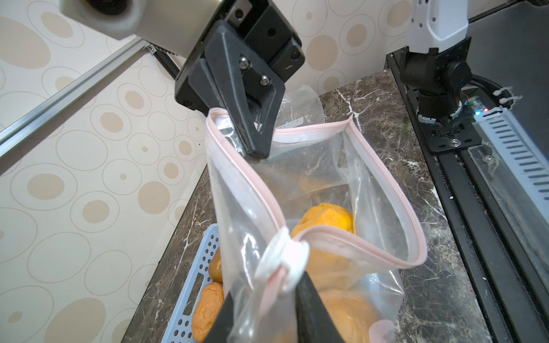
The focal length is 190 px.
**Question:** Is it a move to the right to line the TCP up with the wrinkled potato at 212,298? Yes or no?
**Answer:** No

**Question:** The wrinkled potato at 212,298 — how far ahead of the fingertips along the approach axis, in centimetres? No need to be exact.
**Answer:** 16 cm

